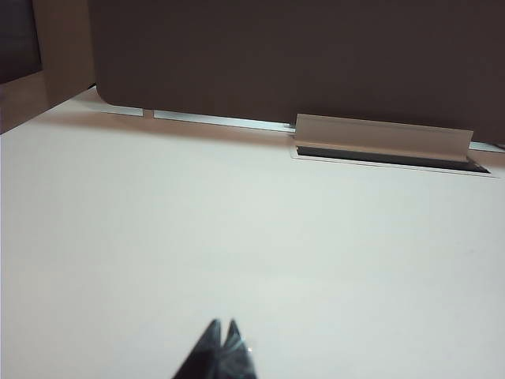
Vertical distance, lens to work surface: 24.2 cm
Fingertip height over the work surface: 16.5 cm
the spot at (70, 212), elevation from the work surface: 0.0 cm
